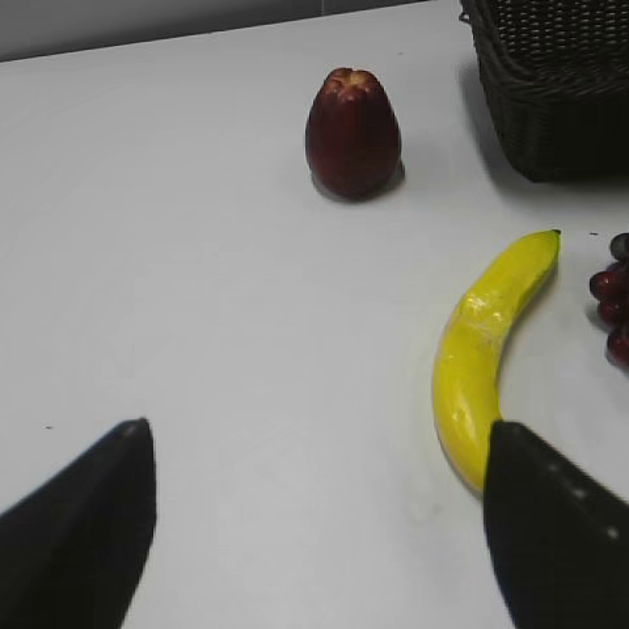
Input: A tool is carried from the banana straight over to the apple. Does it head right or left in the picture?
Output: left
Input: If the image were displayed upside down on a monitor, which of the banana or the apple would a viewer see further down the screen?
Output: the apple
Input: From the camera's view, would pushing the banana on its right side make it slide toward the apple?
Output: yes
